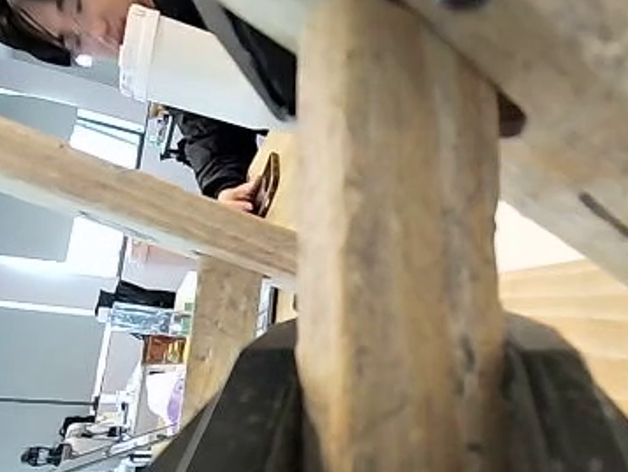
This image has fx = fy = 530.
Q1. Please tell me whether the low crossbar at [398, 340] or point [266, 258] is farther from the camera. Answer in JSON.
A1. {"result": "point [266, 258]"}

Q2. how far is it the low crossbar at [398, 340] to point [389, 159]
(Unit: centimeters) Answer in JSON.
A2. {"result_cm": 2.2}

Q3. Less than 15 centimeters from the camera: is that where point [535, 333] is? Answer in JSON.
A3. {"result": true}

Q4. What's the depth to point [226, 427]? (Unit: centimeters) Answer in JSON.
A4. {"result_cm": 6.3}

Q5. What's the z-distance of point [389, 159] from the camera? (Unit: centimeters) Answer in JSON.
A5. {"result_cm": 6.5}

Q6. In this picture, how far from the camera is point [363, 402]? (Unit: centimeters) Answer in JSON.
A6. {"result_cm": 6.0}

